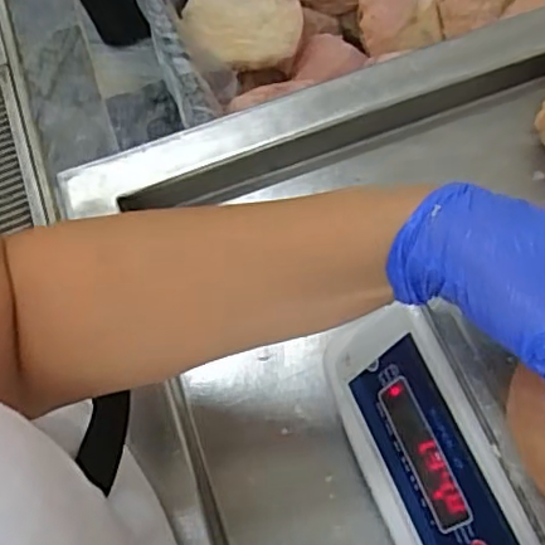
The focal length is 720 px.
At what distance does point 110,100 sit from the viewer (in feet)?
5.104

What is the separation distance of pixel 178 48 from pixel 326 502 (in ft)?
1.515

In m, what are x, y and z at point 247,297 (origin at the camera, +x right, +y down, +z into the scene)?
(-0.009, 0.010, 0.316)

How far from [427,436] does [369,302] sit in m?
0.155

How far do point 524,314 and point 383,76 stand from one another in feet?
1.079

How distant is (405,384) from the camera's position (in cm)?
42.9

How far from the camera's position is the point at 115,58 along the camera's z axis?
5.302 ft

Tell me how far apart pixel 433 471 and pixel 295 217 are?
0.205 metres

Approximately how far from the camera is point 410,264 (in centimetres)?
27.3

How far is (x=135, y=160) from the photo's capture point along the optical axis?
21.72 inches

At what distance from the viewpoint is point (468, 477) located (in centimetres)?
39.7

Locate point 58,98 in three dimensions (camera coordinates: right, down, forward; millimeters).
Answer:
(-453, -379, 1578)

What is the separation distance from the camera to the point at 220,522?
0.491 metres

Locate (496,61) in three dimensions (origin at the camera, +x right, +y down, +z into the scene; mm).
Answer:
(178, -168, 544)

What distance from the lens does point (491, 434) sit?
36.3cm

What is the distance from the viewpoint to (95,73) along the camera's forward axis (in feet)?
5.322
